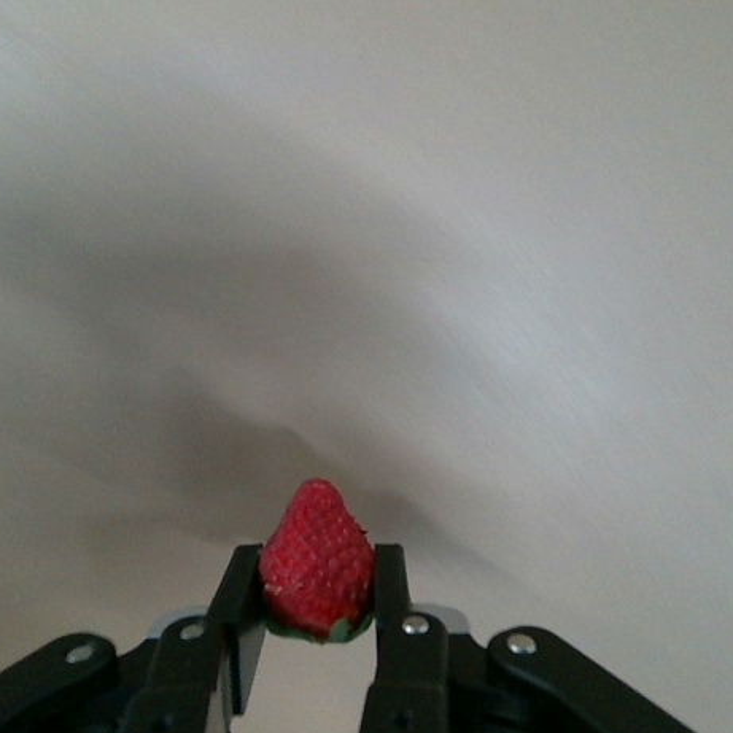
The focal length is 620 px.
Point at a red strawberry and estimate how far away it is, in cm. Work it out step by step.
Location: (315, 563)
Edge pixels: (288, 625), (352, 517)
Apparent size = √((352 - 288)² + (625 - 517)²) = 126 px
True size ≈ 2.9 cm
Depth = focal length × true size / apparent size = 620 × 2.9 / 126 = 14.3 cm
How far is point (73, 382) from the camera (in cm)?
18.2
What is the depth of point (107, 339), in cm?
18.1
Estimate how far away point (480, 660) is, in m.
0.114
